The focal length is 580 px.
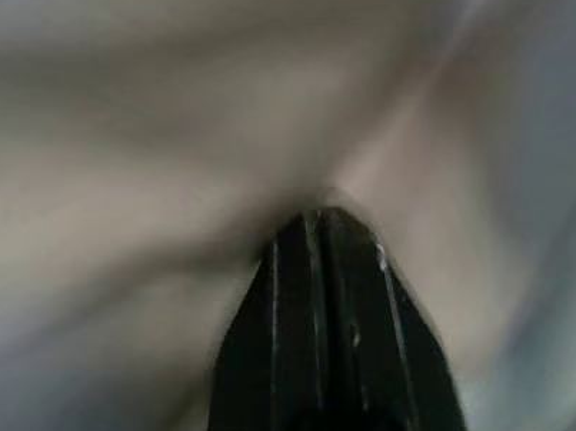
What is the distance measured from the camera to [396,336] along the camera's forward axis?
7.4cm

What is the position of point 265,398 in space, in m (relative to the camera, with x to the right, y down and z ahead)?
(-0.003, 0.021, 0.069)

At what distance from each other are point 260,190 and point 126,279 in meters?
0.023

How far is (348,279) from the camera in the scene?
0.261 feet

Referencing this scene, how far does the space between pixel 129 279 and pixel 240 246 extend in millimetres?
17

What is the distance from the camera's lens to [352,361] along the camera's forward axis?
71 millimetres

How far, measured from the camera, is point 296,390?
2.73 inches

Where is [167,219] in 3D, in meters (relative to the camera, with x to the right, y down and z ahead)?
(-0.016, 0.000, 0.078)

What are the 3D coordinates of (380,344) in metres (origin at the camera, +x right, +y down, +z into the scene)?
(0.011, 0.016, 0.073)

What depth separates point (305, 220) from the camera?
0.274 feet

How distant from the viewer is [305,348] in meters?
0.073

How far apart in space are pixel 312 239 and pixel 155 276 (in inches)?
0.89

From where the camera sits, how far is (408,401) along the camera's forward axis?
68 mm

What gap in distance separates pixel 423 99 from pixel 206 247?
5.0 centimetres

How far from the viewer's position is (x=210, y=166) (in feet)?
0.263

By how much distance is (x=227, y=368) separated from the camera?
7.2cm

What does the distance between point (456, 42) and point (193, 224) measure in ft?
0.195
